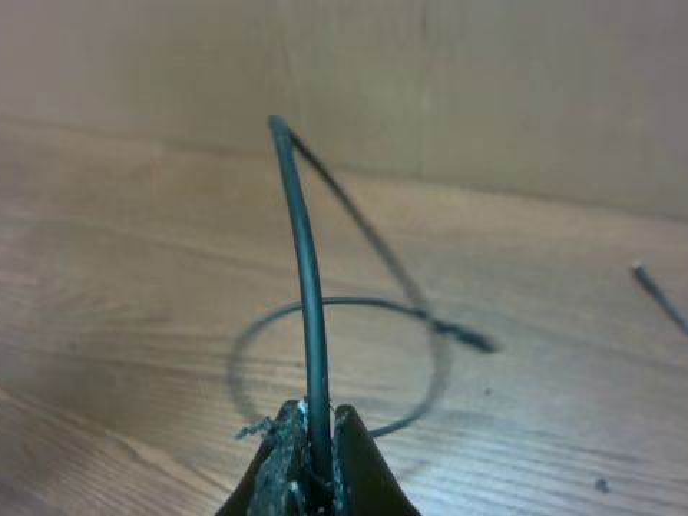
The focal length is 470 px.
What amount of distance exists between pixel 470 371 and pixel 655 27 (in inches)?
12.27

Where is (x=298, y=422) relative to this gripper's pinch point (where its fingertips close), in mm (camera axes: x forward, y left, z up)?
(-14, 5, 6)

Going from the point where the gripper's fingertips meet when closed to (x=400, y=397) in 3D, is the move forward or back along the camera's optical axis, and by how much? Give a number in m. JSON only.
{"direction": "forward", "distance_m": 0.320}

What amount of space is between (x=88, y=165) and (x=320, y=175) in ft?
1.17

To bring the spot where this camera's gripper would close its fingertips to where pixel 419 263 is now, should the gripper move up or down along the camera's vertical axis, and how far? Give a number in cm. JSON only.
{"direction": "up", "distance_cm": 2.9}

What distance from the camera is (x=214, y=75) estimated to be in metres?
0.55

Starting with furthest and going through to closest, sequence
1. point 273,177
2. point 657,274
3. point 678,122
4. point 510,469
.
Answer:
point 273,177 → point 657,274 → point 678,122 → point 510,469

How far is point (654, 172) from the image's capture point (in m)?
0.46

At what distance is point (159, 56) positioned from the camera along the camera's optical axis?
55.4cm

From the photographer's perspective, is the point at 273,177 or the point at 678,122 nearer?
the point at 678,122

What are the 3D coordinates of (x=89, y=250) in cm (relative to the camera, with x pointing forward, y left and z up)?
(57.0, 31.8, 1.0)

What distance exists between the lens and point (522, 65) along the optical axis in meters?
0.42

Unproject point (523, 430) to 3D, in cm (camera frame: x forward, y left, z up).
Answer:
(38.7, -14.8, -14.2)

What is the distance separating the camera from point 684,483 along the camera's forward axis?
352mm

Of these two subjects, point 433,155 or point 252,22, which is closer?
point 252,22

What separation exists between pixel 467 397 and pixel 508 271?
0.14 meters

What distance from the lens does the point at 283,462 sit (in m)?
0.07

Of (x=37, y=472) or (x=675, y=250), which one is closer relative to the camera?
(x=37, y=472)

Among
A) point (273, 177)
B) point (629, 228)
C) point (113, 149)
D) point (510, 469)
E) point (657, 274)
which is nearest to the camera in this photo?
point (510, 469)

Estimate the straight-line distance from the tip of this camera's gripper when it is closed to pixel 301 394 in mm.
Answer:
347

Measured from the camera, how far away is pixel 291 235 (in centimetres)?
53.9

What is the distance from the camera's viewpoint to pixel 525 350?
0.42 meters

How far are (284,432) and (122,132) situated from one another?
0.74m

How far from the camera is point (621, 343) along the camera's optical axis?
1.371 feet

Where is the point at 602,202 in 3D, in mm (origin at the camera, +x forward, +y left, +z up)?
(505, -277, 59)

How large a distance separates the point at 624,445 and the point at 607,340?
0.09 m

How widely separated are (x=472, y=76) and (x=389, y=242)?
186mm
